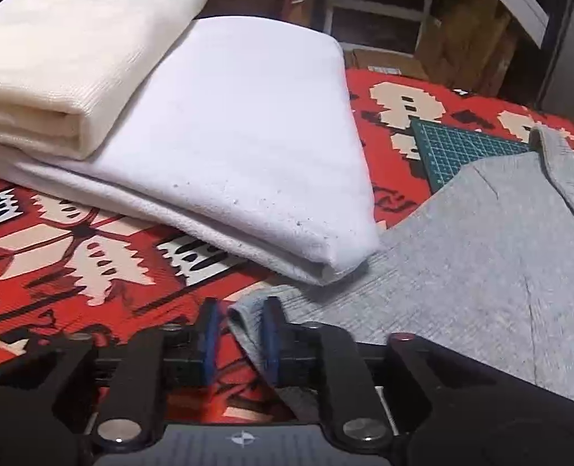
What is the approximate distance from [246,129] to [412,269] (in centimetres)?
11.7

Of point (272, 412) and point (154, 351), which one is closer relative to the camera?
point (154, 351)

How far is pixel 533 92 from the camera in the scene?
4.916 feet

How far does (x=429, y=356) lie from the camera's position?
0.09 metres

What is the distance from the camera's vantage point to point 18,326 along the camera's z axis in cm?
15.7

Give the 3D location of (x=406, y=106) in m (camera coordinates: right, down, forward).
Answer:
(0.107, -0.110, 0.345)

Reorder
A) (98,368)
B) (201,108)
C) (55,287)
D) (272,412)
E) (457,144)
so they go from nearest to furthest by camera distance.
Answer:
(98,368)
(272,412)
(55,287)
(201,108)
(457,144)

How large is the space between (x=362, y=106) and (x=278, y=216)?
0.638 feet

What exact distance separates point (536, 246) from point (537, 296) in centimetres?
4.0

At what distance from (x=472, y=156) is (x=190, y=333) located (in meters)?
0.27

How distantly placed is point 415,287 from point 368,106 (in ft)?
0.62

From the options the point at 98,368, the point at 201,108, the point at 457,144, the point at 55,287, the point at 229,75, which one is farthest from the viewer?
the point at 457,144

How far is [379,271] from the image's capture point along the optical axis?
20.5cm

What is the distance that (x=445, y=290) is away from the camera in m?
0.20

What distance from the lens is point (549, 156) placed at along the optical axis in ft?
0.93

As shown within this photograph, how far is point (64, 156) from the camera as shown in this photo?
20.0 centimetres

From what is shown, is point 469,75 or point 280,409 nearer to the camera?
point 280,409

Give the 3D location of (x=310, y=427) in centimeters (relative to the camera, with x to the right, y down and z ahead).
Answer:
(0.5, 3.3, 6.6)

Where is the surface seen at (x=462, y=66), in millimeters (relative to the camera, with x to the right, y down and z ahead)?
(708, -638, 1444)

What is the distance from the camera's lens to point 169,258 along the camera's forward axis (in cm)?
19.9

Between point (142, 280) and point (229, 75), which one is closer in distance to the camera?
point (142, 280)

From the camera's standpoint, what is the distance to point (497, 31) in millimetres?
1258

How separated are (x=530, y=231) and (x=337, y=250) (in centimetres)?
14.6
